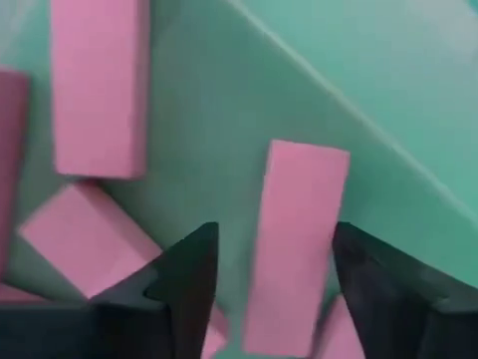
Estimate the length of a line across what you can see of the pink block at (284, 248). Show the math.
Actual span ≈ 2.3 cm
Edge pixels: (255, 244), (328, 256)
Span in pixels = √((328 − 255)² + (256 − 244)²) = 74 px
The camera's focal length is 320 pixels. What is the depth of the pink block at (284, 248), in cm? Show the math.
Depth = focal length × actual span ÷ span in pixels = 320 × 2.3 ÷ 74 = 9.9 cm
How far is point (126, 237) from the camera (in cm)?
10.8
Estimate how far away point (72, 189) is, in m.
0.104
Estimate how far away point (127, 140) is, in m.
0.096
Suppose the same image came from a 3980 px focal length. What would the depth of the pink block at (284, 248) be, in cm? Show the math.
Depth = focal length × actual span ÷ span in pixels = 3980 × 2.3 ÷ 74 = 123.7 cm
